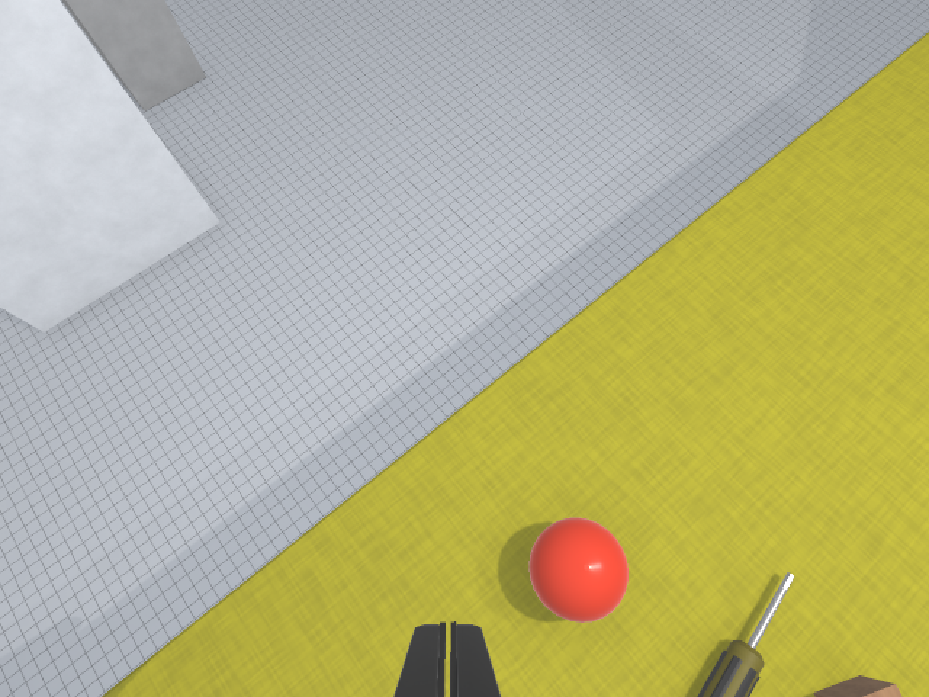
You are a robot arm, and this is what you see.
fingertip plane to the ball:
185 millimetres
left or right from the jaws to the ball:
Right
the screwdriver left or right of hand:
Right
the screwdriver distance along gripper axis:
193 millimetres
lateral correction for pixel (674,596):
Right 138 millimetres
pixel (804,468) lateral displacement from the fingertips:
Right 236 millimetres
